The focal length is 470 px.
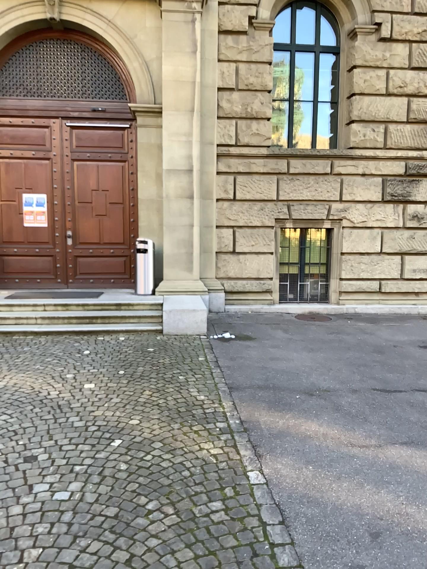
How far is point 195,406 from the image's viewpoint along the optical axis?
4.39 m

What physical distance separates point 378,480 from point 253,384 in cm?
197

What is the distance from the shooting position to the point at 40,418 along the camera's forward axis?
4.07 meters

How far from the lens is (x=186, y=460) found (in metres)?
3.40

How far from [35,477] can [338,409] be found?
2.63 metres

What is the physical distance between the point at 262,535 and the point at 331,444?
4.11 feet

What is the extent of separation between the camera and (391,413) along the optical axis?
167 inches

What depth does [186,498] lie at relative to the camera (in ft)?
9.60

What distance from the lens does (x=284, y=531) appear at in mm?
2615

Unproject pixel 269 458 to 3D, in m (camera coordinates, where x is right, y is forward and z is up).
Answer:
(0.41, 3.43, -1.30)

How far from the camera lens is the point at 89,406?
432 centimetres

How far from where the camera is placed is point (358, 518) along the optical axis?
274 centimetres

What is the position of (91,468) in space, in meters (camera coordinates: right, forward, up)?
(-0.84, 3.26, -1.31)

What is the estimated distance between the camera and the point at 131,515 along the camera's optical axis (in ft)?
9.02

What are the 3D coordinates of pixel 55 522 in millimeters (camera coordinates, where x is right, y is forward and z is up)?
(-895, 2697, -1392)
